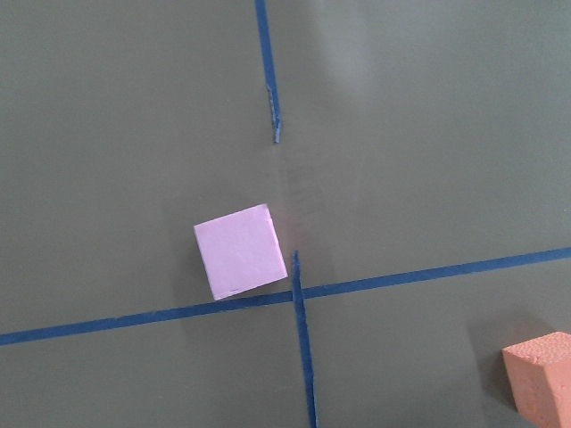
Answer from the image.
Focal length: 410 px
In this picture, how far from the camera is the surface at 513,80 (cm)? 41.3
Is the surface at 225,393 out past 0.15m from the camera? yes
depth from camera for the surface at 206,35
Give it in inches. 15.9
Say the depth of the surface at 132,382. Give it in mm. 373
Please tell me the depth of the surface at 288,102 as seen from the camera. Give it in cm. 40.2
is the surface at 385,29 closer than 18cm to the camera no
